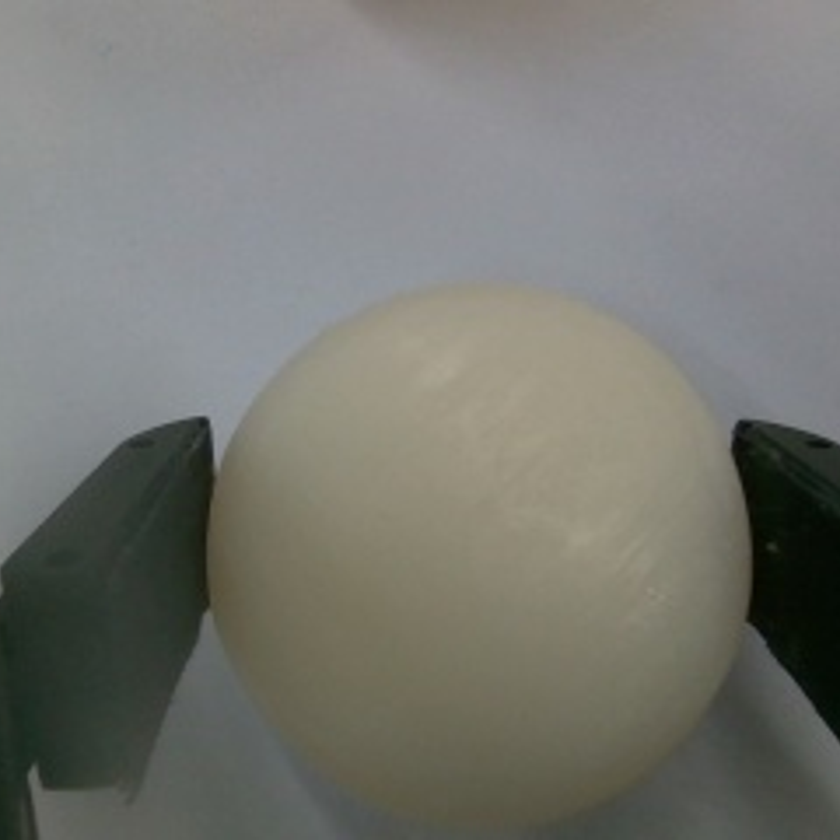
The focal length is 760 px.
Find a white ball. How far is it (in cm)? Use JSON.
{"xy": [481, 544], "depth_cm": 7.3}
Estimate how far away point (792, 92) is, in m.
0.14
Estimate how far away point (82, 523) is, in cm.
7.3
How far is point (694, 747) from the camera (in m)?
0.11
